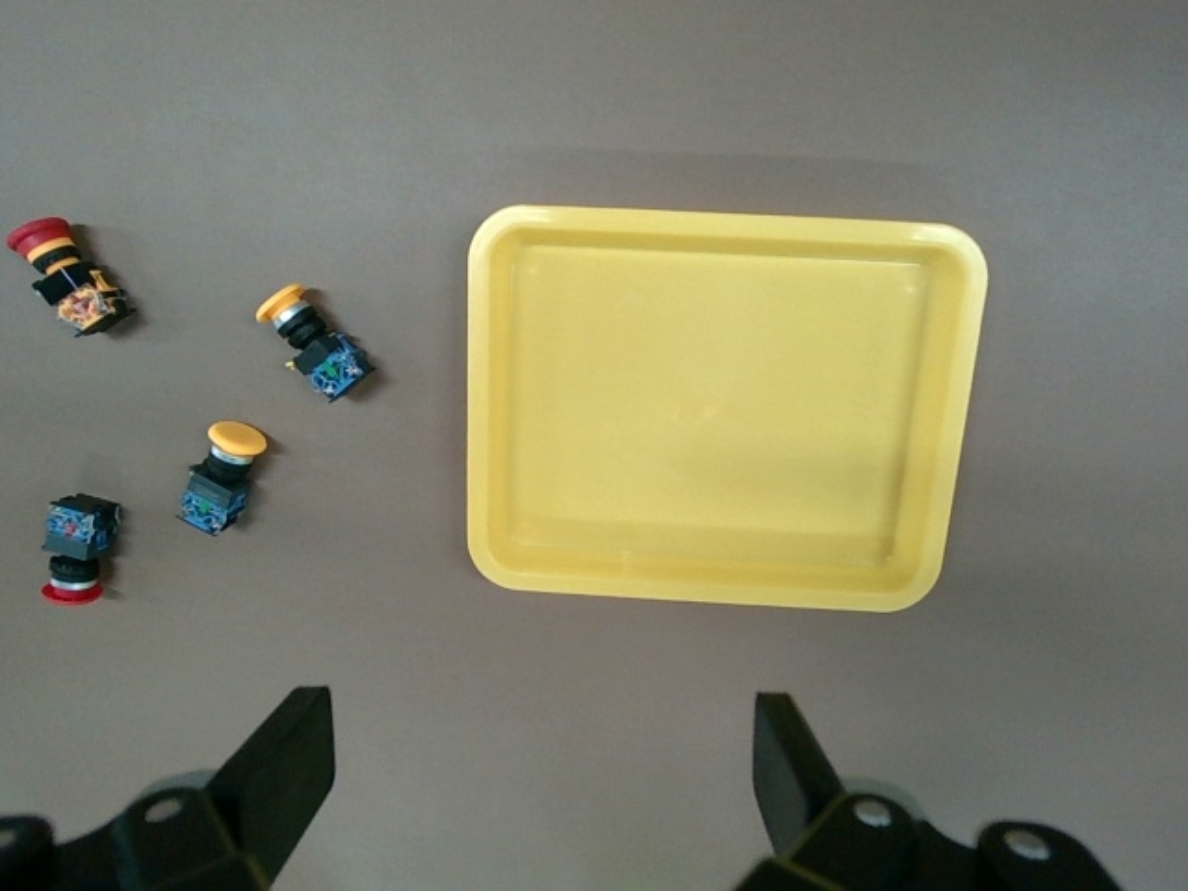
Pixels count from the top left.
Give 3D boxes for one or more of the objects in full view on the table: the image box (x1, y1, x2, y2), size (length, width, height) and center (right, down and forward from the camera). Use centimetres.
- small toy figure: [256, 284, 373, 403]; [7.7, 4.0, 3.4]; [-19.0, -7.1, 49.7] cm
- yellow plastic tray: [468, 206, 988, 611]; [32.7, 26.1, 2.7]; [8.1, -2.1, 49.3] cm
- small toy figure: [178, 421, 267, 535]; [7.8, 4.0, 3.2]; [-26.8, 2.2, 52.3] cm
- small toy figure: [41, 494, 121, 605]; [8.7, 4.3, 3.2]; [-38.5, 7.6, 54.2] cm

